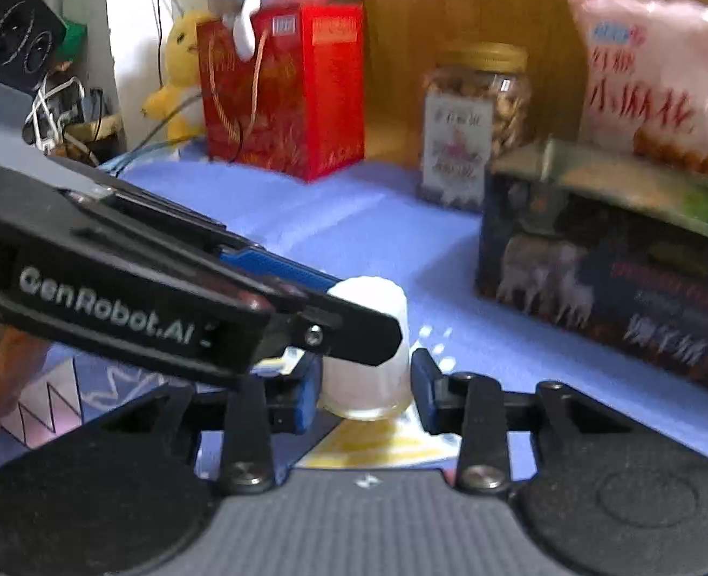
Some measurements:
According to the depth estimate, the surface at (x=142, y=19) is 584 mm from the camera.
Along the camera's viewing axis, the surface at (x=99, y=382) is 188 mm out.
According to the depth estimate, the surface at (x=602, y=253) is 183 mm from the camera.
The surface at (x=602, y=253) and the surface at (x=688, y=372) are 91 mm apart.
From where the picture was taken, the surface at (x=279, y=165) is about 453 mm away.
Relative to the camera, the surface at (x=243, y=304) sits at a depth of 73 mm.
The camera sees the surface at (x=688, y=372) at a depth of 166 mm.
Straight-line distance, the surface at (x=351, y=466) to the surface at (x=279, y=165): 378 mm.
